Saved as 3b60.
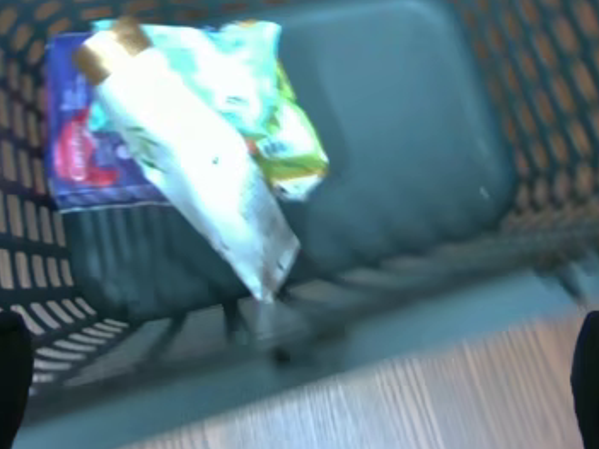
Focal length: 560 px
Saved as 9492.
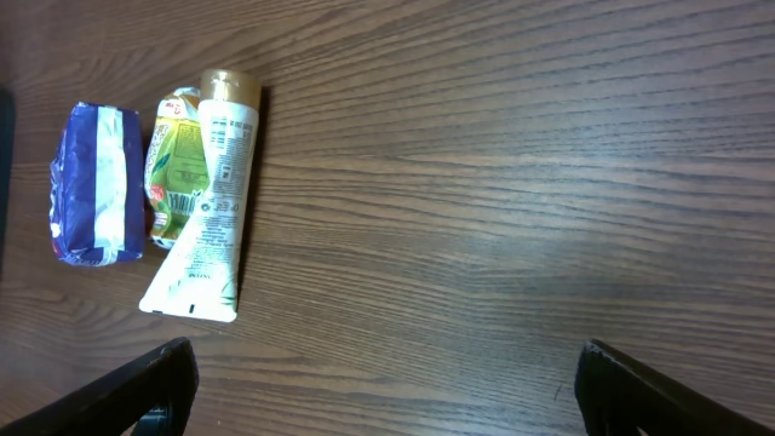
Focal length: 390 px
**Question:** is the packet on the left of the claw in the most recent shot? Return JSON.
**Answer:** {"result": true}

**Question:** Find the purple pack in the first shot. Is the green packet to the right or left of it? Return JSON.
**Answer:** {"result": "right"}

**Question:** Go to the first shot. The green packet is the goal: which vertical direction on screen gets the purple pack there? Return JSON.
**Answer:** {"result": "up"}

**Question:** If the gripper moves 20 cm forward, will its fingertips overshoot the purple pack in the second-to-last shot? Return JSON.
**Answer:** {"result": false}

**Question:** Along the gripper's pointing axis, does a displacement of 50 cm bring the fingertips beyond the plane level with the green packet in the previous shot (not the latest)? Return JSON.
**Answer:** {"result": true}

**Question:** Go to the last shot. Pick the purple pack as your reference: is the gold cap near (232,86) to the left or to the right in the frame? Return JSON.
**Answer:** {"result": "right"}

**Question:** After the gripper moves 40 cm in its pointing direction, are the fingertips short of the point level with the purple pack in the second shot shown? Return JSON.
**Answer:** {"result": false}

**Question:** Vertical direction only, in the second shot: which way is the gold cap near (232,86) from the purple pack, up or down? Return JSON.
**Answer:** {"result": "up"}

